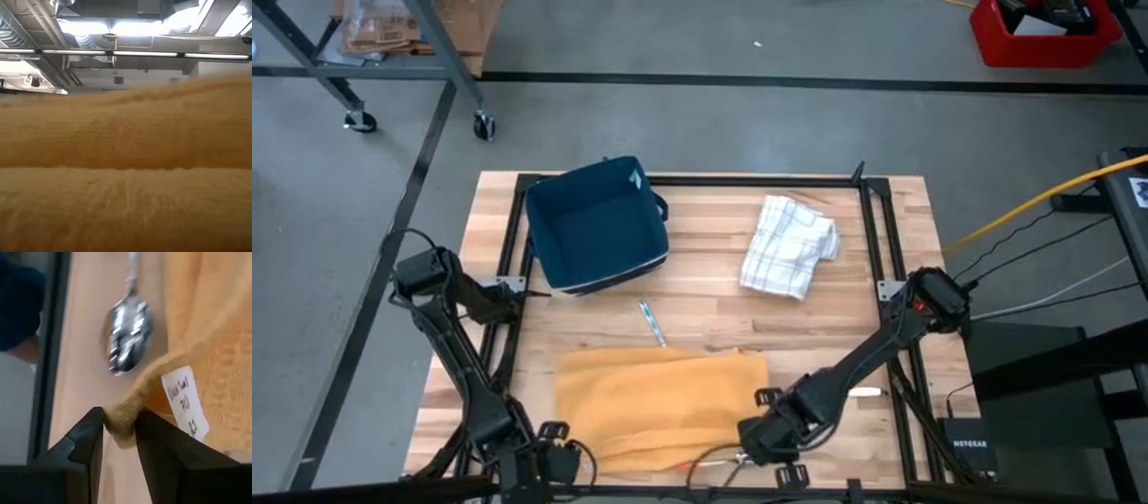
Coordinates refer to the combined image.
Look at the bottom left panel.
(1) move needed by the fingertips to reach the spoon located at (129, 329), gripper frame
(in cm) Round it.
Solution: 1 cm to the right, 3 cm up, 5 cm forward.
